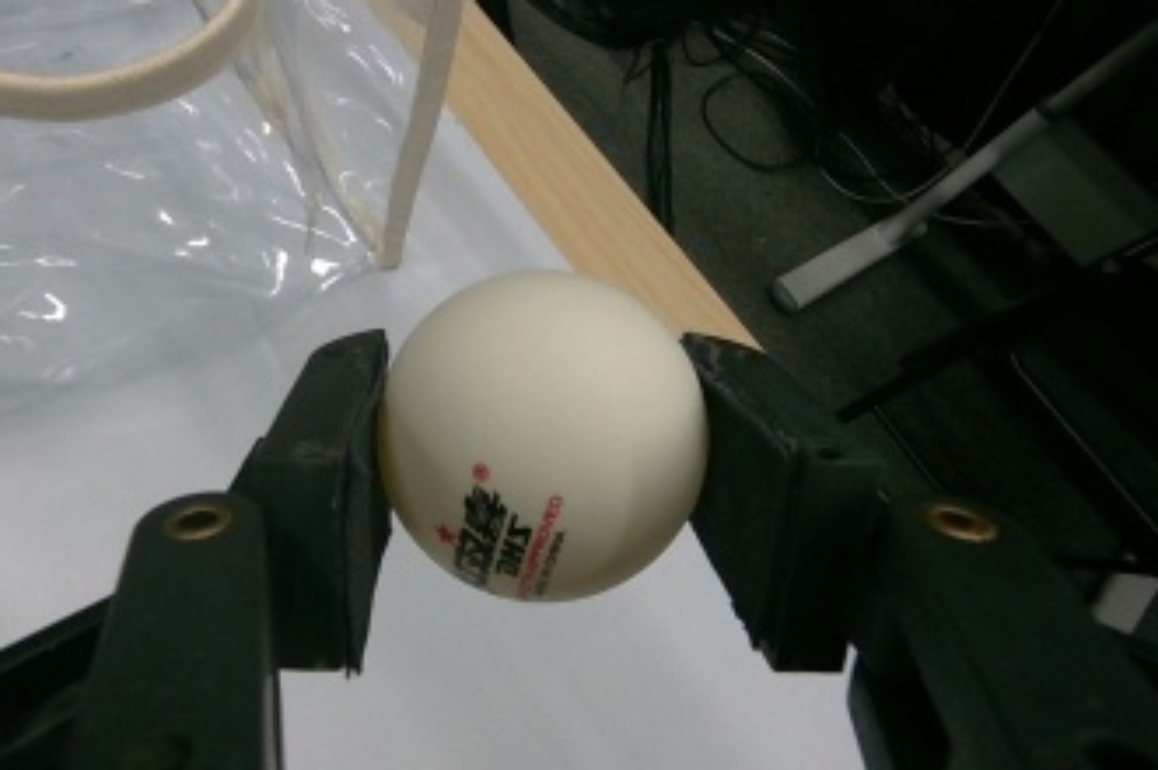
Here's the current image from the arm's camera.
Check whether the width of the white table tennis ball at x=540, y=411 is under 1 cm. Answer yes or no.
no
